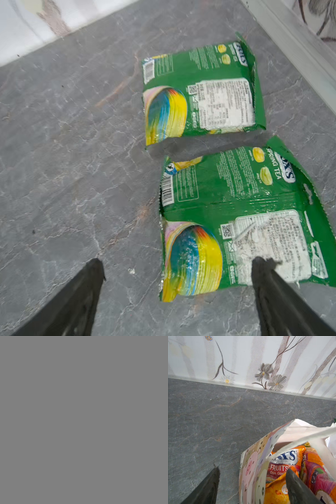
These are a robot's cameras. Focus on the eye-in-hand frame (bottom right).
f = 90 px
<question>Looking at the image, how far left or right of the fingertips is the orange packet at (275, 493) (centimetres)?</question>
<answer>Looks like 3.3 cm to the right.</answer>
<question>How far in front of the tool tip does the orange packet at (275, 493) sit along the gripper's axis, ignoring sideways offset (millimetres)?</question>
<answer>About 13 mm, forward only.</answer>
